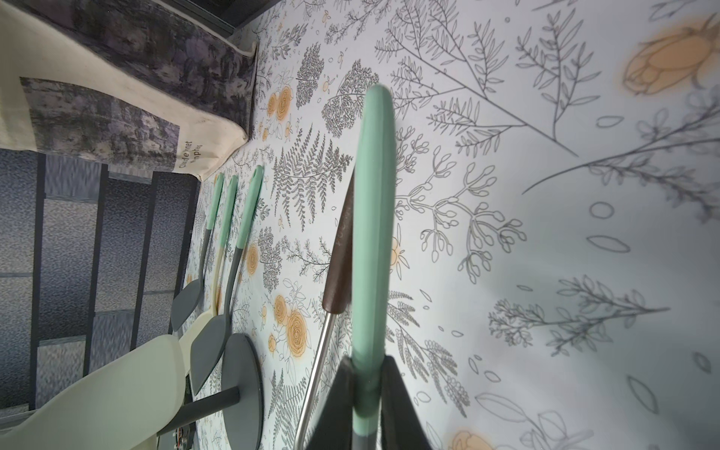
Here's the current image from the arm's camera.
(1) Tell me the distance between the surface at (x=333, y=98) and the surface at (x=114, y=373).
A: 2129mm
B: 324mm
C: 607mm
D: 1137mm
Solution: B
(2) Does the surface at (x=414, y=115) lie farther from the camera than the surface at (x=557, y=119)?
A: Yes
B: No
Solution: A
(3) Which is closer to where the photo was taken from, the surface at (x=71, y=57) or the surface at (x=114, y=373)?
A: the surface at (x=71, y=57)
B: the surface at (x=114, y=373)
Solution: B
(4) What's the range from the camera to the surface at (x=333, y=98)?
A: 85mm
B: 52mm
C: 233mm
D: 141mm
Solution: C
